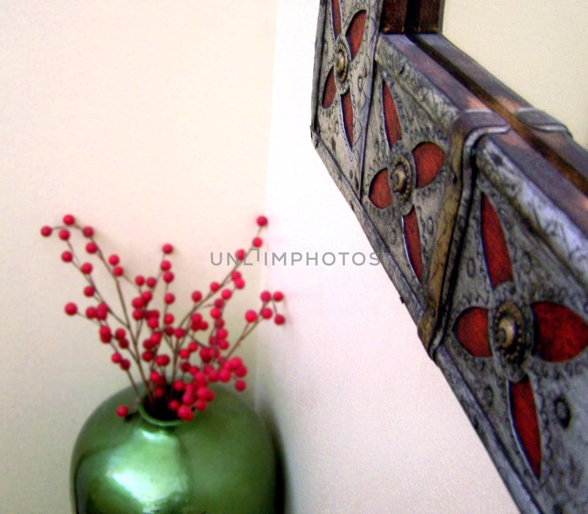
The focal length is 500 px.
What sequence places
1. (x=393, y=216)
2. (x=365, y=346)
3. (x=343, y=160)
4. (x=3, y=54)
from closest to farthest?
(x=393, y=216), (x=343, y=160), (x=365, y=346), (x=3, y=54)

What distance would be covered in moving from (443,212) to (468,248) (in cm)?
2

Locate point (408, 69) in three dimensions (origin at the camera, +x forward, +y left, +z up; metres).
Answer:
(0.26, -0.06, 0.10)

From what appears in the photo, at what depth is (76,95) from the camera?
2.44 ft

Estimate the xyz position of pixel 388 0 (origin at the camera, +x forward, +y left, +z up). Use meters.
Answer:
(0.29, -0.05, 0.15)

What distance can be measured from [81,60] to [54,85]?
0.18ft

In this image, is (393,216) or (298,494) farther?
(298,494)

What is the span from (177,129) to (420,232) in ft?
2.10

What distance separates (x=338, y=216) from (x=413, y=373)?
206mm

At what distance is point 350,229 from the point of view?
560mm

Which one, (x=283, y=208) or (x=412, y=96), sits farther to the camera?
(x=283, y=208)

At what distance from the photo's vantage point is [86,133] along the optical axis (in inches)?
30.2

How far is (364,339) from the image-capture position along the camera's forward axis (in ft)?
1.81

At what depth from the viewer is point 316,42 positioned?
40 cm

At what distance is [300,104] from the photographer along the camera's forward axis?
70 centimetres

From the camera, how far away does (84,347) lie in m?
0.88

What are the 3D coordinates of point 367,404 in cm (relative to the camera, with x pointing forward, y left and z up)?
(56, -8, -16)

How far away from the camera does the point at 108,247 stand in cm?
84

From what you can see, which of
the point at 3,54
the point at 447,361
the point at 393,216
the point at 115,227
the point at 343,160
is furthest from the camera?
the point at 115,227

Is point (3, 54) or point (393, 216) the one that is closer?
point (393, 216)

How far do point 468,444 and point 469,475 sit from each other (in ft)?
0.08

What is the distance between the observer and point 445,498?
0.43m

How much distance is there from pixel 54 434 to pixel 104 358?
16 cm
